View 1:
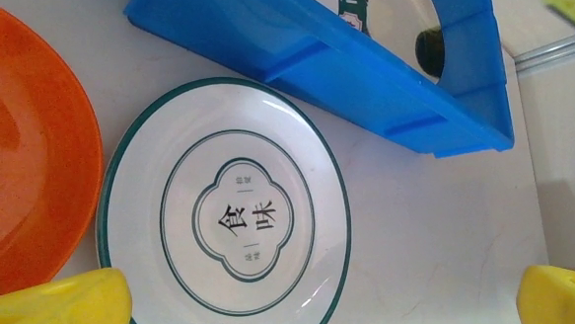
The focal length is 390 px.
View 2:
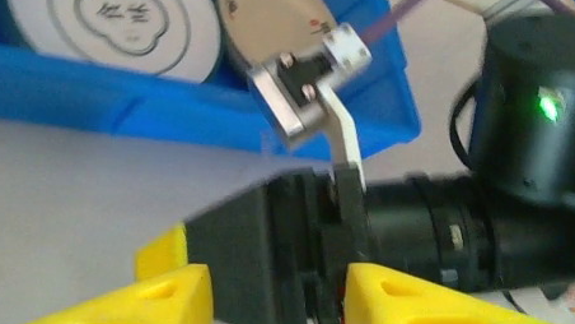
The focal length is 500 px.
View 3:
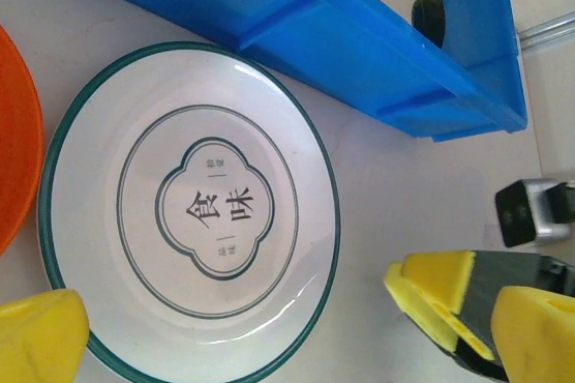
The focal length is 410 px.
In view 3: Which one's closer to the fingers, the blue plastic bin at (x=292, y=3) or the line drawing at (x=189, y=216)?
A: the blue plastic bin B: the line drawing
B
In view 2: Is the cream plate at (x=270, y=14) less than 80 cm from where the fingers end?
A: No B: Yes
B
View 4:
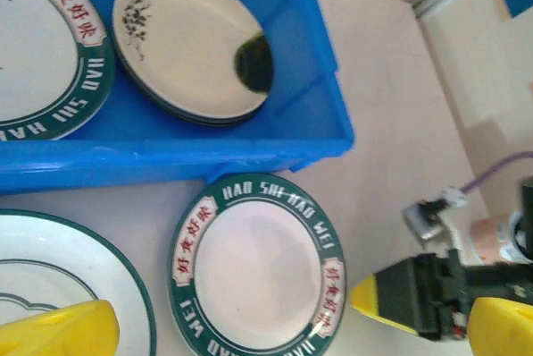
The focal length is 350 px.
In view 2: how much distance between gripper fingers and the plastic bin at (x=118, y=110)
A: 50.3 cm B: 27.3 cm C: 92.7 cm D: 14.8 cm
B
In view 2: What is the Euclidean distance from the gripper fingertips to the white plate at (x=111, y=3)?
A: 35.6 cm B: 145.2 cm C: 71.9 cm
A
